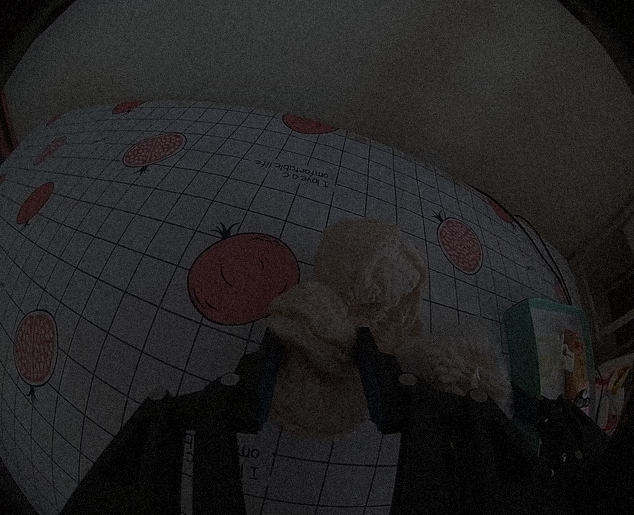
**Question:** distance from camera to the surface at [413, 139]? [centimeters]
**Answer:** 31.7 centimeters

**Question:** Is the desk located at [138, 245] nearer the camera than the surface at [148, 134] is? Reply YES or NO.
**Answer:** YES

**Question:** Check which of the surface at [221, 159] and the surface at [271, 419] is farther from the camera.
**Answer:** The surface at [221, 159]

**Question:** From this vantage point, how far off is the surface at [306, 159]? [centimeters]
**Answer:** 21.7 centimeters

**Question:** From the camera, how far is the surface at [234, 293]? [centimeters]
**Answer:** 13.6 centimeters

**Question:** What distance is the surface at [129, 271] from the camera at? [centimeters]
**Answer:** 12.6 centimeters

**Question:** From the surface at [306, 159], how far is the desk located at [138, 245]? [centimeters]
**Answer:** 16.1 centimeters

